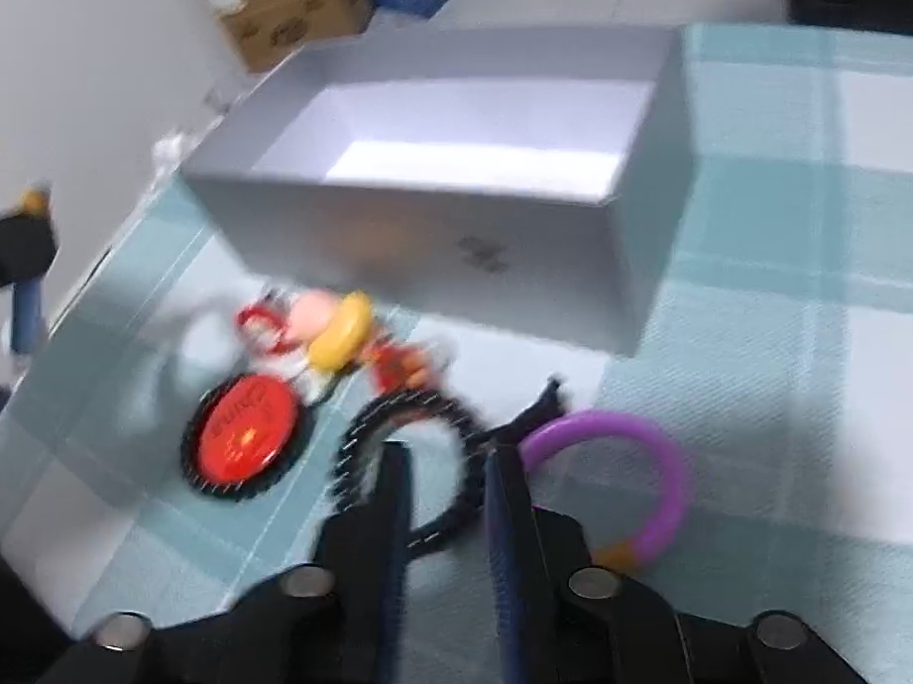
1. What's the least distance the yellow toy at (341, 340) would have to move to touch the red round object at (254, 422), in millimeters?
approx. 12 mm
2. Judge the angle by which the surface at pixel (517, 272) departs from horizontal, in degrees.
approx. 90 deg
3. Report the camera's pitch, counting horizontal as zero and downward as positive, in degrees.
approx. 49 deg
